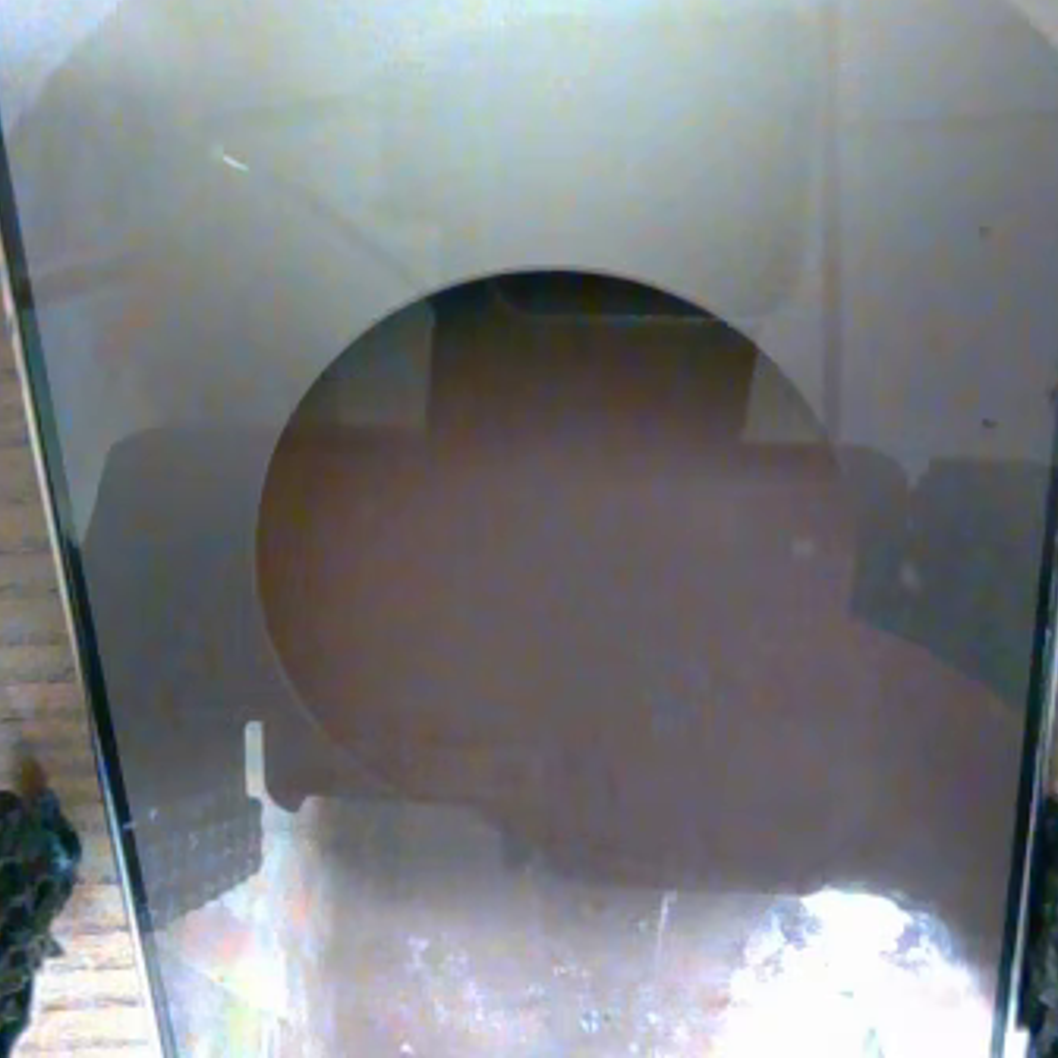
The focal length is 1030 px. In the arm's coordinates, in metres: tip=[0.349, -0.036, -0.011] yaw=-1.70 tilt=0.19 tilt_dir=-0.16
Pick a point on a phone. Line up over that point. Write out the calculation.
Phone: pixel (549, 237)
Going straight down, the gripper lands at: (524, 854)
Offset right in the image: about 0.001 m
Offset up in the image: about 0.056 m
Image right, in the arm's axes = (cos(yaw), sin(yaw)) = (cos(-1.70), sin(-1.70)) = (-0.129, -0.992)
Image up, in the arm's axes = (-sin(yaw), cos(yaw)) = (0.992, -0.129)
Move = offset right * image right + offset up * image up = 0.001 * (-0.129, -0.992) + 0.056 * (0.992, -0.129) = (0.055, -0.008) m
Target = tip + move = (0.349, -0.036) + (0.055, -0.008) = (0.404, -0.044) m
Length of the move = sqrt(0.055^2 + (-0.008)^2) = 0.056 m
Lined up before moving (within 0.02 m)? 0.056 >= 0.02, so no
